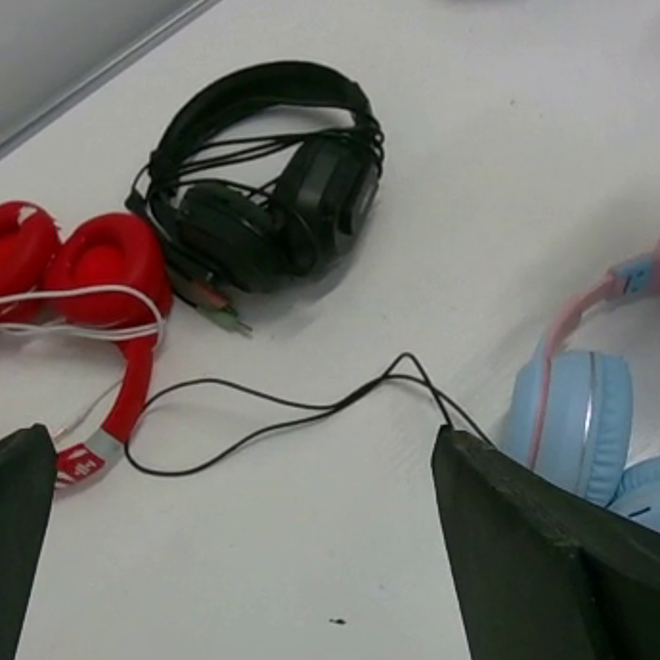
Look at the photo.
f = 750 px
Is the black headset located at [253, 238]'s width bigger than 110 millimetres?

Yes.

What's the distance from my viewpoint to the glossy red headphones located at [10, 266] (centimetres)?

49.2 centimetres.

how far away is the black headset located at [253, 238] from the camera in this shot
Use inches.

17.6 inches.

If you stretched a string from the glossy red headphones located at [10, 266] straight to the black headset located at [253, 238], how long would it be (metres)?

0.167 metres.

